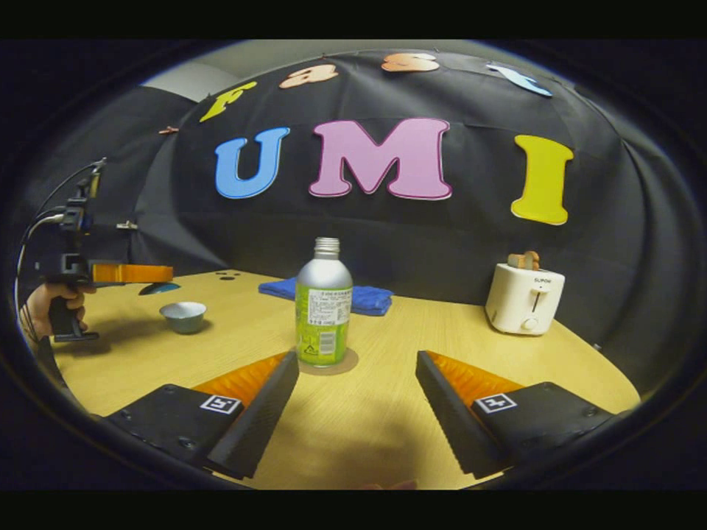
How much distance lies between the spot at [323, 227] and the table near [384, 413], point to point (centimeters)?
54.0 centimetres.
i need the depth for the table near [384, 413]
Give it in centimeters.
16.3 centimetres.
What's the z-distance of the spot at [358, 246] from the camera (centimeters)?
59.7 centimetres.
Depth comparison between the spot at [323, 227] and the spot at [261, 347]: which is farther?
The spot at [323, 227].
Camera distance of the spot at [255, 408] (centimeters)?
6.6 centimetres.
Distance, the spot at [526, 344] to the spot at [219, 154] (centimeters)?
108.1 centimetres.
